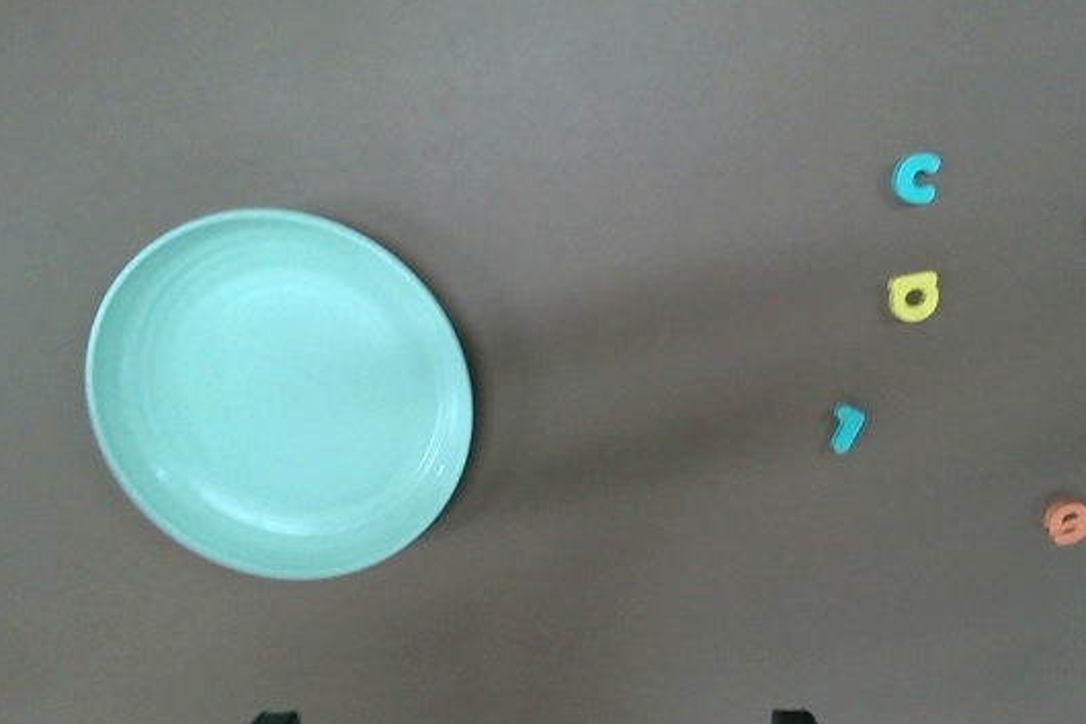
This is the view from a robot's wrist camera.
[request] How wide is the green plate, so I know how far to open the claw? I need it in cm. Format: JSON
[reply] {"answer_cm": 19.6}
